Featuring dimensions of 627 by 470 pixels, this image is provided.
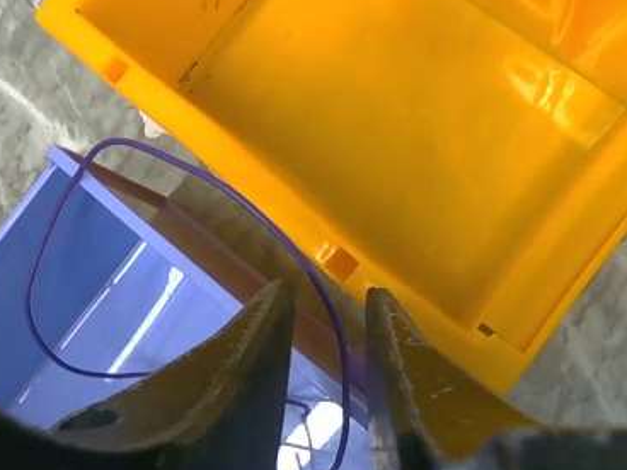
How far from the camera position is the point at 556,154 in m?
0.24

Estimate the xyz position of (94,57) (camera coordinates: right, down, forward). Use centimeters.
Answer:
(-6.4, -5.2, 19.8)

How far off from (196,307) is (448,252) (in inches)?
3.86

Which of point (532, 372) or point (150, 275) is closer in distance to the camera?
point (532, 372)

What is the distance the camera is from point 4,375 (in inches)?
9.95

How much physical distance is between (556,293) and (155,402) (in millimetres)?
149

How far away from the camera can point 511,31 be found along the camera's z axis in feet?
0.81

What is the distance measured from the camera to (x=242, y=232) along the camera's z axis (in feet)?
0.86

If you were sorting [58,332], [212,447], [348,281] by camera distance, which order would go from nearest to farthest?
1. [212,447]
2. [348,281]
3. [58,332]

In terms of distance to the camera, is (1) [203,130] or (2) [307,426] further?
(2) [307,426]

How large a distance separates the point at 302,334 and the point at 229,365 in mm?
99

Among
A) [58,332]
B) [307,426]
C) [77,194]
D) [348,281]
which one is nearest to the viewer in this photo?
[348,281]

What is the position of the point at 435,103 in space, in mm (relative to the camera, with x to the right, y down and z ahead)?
(46, -50, 250)

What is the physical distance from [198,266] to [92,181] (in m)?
0.04

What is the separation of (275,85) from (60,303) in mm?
116

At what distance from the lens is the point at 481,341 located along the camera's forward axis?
190 mm

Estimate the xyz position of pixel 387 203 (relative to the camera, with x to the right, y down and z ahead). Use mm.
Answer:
(28, -12, 249)

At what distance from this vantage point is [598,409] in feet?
0.73

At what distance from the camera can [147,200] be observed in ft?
0.75

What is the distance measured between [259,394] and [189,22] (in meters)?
0.18

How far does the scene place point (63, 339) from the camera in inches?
10.58

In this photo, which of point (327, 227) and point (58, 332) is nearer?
point (327, 227)

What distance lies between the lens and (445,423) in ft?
0.25
